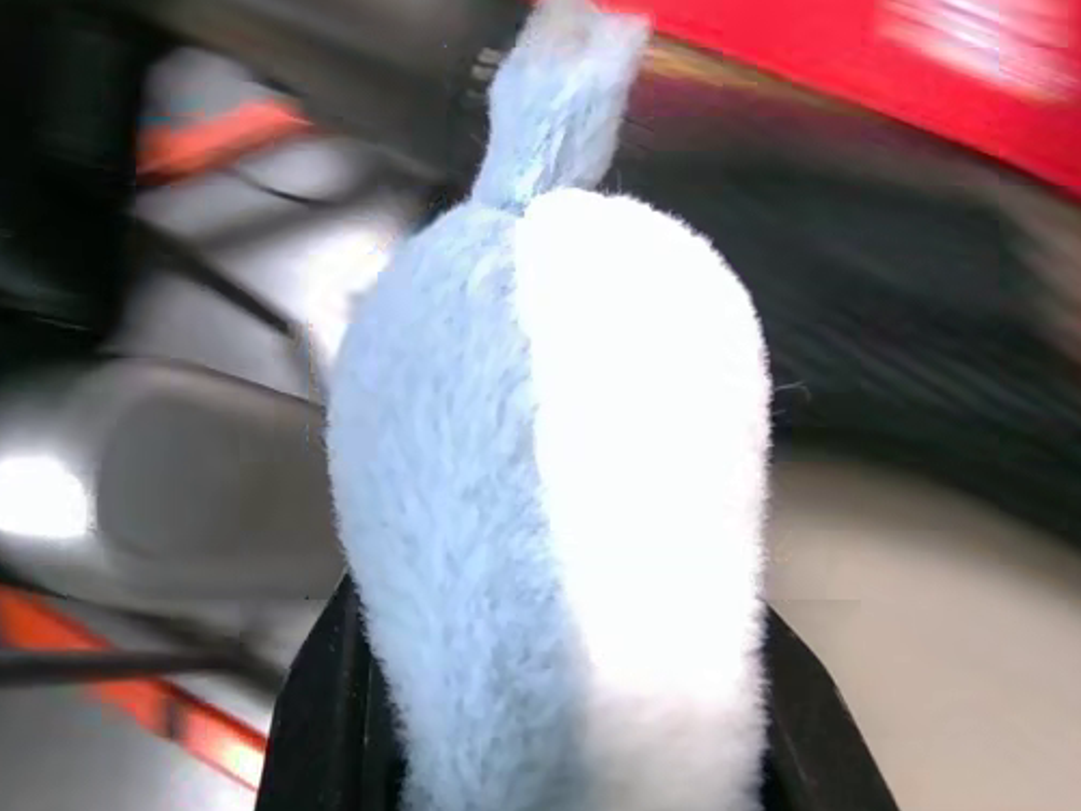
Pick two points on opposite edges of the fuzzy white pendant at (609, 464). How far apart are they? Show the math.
Real span ≈ 3.6 cm
Endpoints: (329, 464), (767, 464)
Span in pixels = 767 - 329 = 438 px
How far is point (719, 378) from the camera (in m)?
0.065
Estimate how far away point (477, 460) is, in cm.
6.2
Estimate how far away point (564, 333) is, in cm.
6.2
